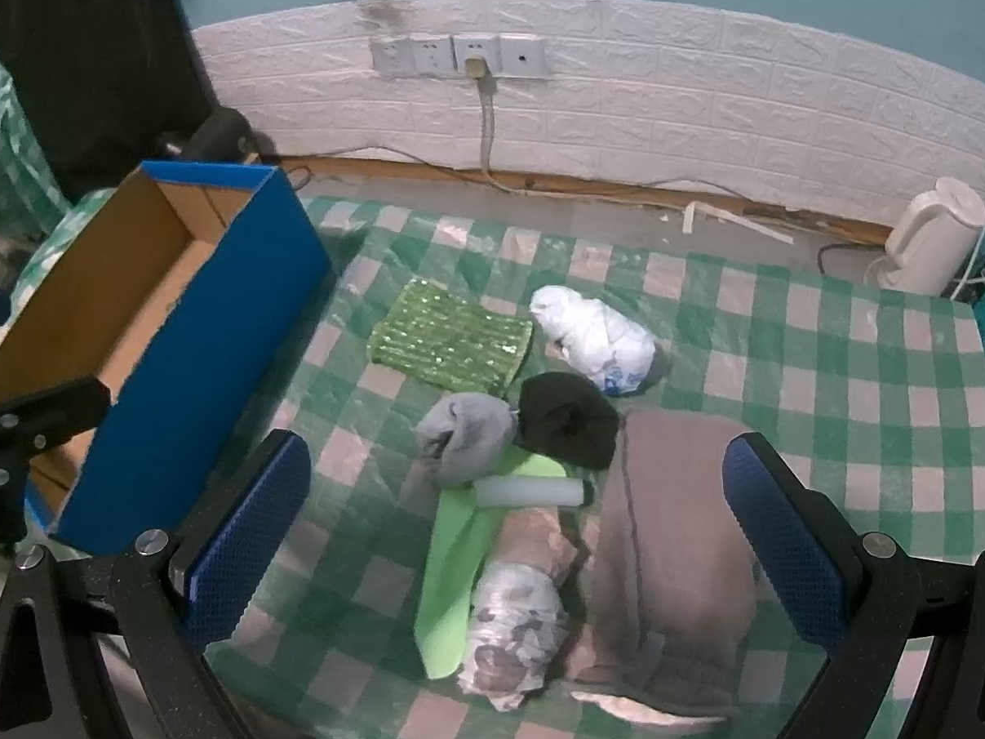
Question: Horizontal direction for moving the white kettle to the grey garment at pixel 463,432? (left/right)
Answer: left

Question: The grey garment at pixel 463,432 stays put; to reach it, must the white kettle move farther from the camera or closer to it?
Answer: closer

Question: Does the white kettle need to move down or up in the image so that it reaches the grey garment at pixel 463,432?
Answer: down

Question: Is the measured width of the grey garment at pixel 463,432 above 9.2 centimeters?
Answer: no

